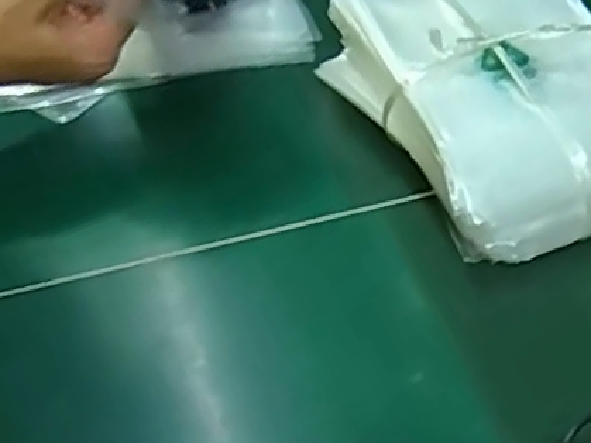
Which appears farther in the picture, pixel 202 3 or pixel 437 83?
pixel 202 3

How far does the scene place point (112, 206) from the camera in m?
0.49

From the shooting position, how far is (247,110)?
1.787 ft

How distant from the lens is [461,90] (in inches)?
18.78

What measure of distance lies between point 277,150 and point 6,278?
0.18 meters

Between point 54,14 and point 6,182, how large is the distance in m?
0.12

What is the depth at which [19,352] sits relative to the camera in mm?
441

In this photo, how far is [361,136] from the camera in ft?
1.73

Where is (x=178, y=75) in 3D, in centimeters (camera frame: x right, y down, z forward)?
(-8.3, -10.3, 58.1)

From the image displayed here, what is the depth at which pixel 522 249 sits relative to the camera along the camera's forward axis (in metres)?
0.46

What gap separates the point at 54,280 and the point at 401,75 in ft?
0.78

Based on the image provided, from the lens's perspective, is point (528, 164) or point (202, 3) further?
point (202, 3)

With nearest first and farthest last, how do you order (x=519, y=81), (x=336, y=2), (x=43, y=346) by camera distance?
(x=43, y=346) < (x=519, y=81) < (x=336, y=2)

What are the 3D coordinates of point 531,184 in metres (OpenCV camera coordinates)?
(0.136, -0.021, 0.456)

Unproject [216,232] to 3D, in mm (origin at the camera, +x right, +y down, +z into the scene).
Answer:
(-47, 7, 479)

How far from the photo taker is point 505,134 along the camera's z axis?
1.510ft

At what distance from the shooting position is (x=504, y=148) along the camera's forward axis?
1.497 ft

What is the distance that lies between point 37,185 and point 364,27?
233mm

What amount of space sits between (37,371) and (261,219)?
157 mm

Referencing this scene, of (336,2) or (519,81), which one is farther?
(336,2)

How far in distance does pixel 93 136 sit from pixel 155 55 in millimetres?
83

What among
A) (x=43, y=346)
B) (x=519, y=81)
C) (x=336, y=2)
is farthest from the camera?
(x=336, y=2)

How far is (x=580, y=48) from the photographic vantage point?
0.50m
